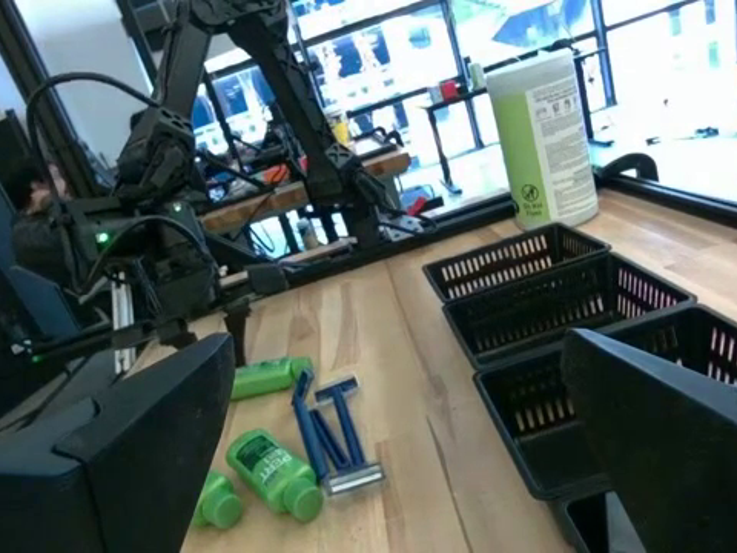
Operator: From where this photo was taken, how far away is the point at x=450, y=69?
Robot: Approximately 4122mm
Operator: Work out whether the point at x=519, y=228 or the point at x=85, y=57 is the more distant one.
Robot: The point at x=85, y=57
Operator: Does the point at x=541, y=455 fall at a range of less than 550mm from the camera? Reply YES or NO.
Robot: YES
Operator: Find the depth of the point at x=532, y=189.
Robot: Approximately 649mm
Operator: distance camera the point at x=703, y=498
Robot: Approximately 71mm
